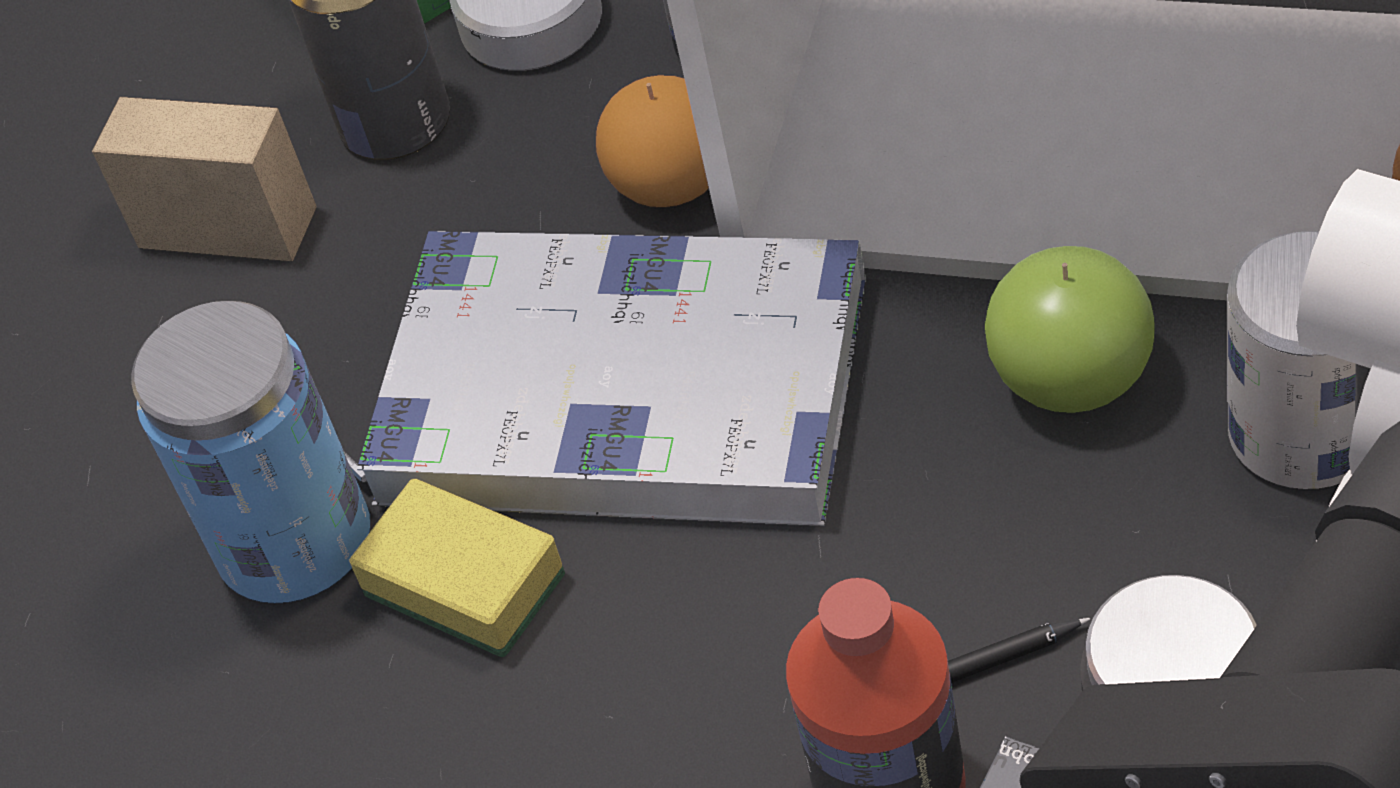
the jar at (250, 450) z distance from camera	1.2 m
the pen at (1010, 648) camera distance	1.2 m
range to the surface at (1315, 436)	1.2 m
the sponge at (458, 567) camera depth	1.3 m
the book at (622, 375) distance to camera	1.3 m
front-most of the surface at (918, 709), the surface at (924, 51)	The surface at (918, 709)
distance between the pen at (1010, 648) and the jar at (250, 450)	0.4 m
